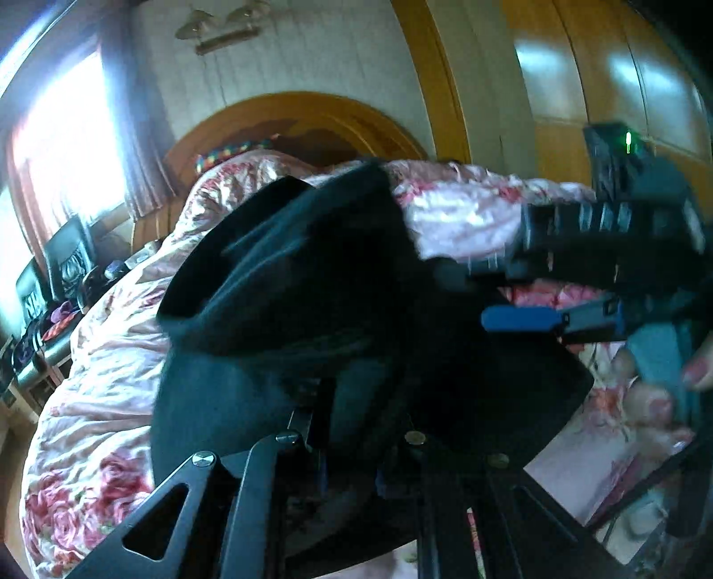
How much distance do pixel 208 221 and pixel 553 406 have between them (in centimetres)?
121.2

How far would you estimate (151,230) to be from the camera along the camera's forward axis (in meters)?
1.461

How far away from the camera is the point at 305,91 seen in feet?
4.705

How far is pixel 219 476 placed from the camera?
0.201ft

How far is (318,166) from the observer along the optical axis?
1.698 meters

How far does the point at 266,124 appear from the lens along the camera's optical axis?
1.437 meters

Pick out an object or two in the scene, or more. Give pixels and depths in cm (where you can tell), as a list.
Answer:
- wooden wardrobe [624, 89]
- wooden headboard [312, 116]: 151.8 cm
- black pants [312, 312]
- pink floral bed cover [103, 356]

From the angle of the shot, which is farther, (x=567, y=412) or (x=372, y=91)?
(x=372, y=91)

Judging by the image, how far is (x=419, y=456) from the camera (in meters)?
0.072

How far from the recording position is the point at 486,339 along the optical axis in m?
0.188

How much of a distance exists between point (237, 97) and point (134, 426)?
1.973m

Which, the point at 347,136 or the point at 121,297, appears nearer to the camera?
the point at 121,297

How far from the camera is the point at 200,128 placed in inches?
50.65

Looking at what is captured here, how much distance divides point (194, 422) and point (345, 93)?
2159mm

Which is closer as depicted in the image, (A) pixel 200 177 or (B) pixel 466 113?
(B) pixel 466 113

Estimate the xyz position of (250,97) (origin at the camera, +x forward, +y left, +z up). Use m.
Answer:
(1.335, 0.677, 1.440)

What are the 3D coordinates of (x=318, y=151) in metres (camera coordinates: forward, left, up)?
(1.646, 0.219, 1.102)

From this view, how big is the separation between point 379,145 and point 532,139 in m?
1.105
